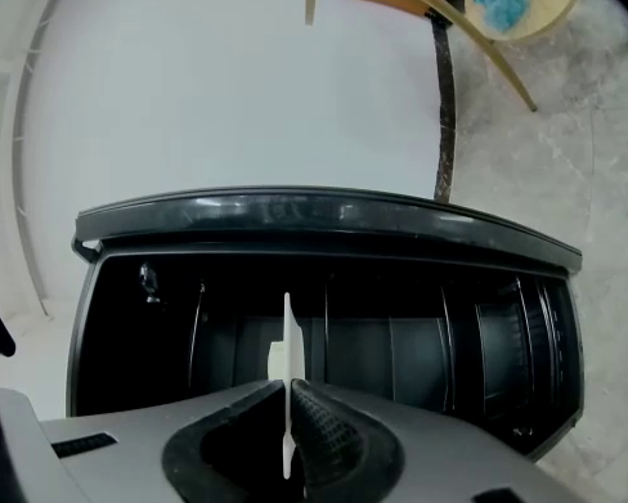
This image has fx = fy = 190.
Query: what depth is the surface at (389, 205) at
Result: Close to 0.210 m.
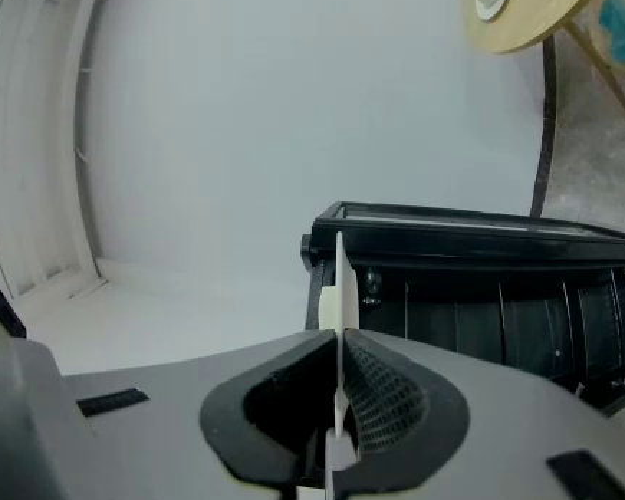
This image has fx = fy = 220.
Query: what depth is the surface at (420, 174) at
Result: Close to 0.866 m.
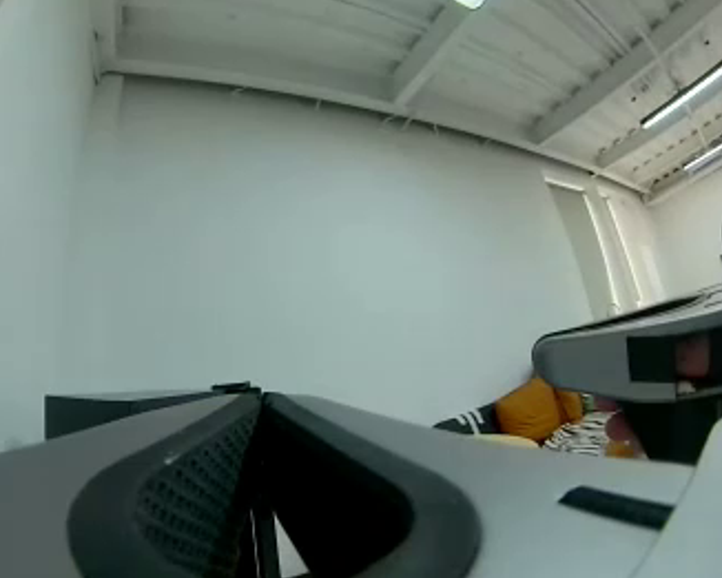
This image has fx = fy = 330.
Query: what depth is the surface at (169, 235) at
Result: Close to 1.473 m.
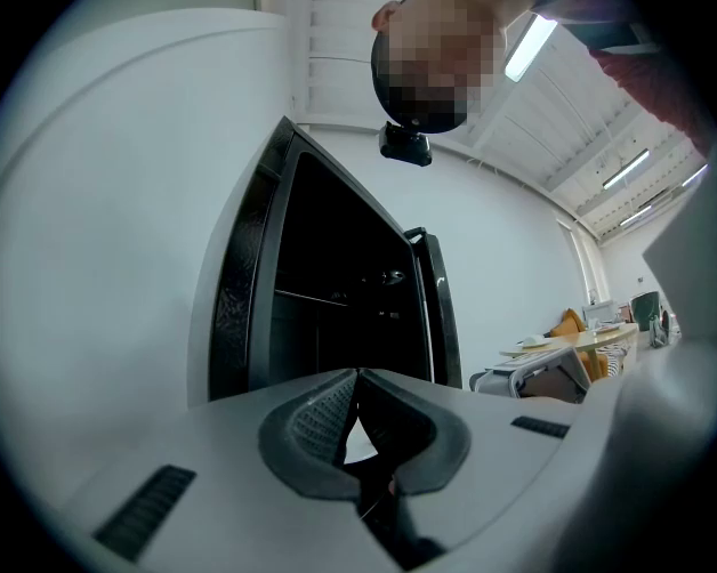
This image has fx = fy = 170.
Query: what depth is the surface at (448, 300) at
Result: Close to 0.360 m.
